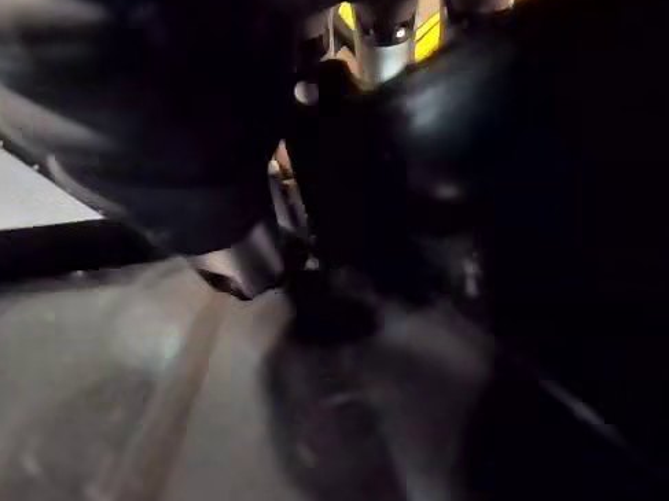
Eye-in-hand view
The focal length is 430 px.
[INFO] nearer the camera, the spot at (x=128, y=313) or the spot at (x=36, y=476): the spot at (x=36, y=476)
[INFO] nearer the camera, the spot at (x=463, y=238) or the spot at (x=187, y=371): the spot at (x=463, y=238)
[INFO] camera depth of the spot at (x=412, y=357): 8.7cm
